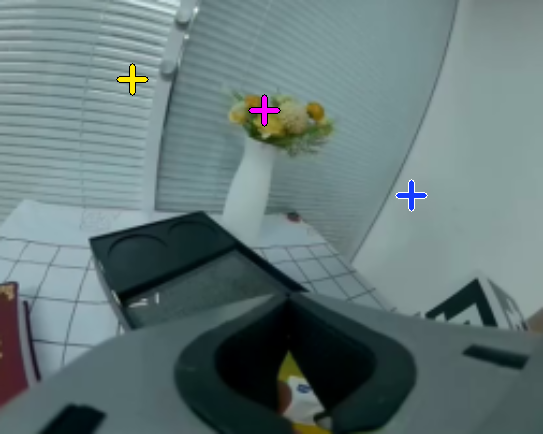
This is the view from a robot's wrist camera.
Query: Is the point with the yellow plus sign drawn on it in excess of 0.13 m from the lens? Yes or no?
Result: yes
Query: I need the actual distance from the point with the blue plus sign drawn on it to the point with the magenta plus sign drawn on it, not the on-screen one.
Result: The distance is about 0.925 m.
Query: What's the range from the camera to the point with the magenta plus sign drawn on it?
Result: 0.344 m or so.
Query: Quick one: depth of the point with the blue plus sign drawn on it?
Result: 0.887 m, roughly.
